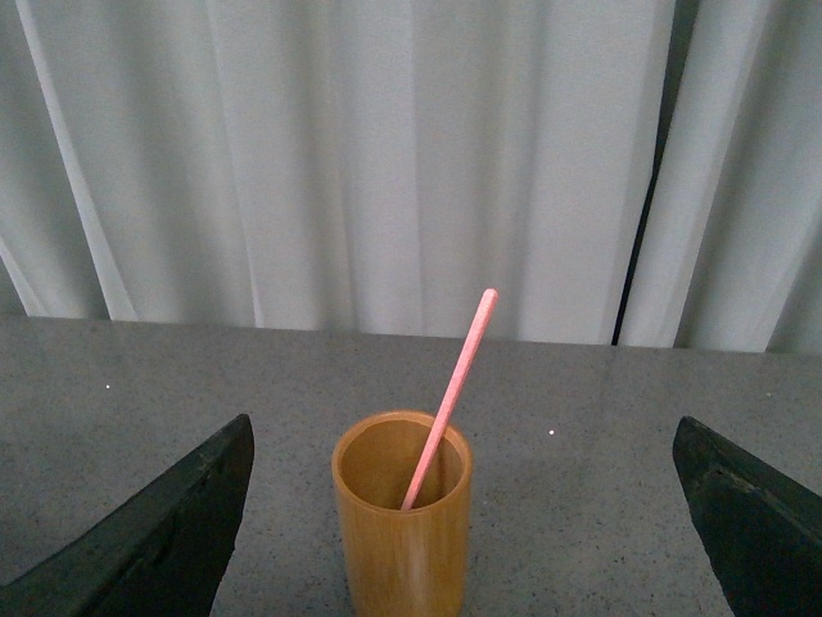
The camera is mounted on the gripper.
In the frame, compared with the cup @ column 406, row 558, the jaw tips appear higher.
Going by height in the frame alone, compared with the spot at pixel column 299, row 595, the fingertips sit higher.
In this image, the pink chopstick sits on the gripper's right.
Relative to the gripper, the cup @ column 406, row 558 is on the left.
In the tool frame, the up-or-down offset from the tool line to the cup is 7.2 in down.
